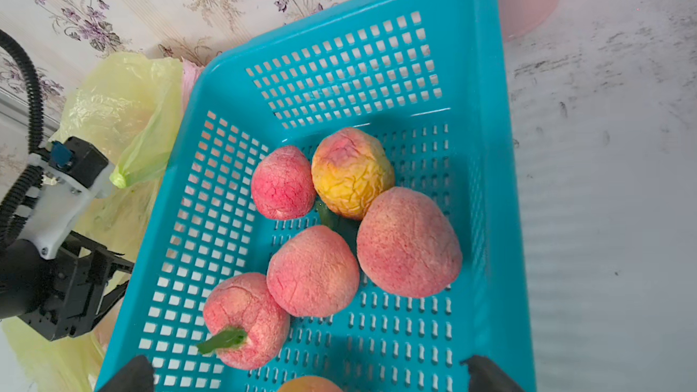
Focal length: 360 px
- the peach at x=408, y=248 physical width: 6.2 centimetres
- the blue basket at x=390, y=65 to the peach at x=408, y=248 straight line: 15.0 centimetres
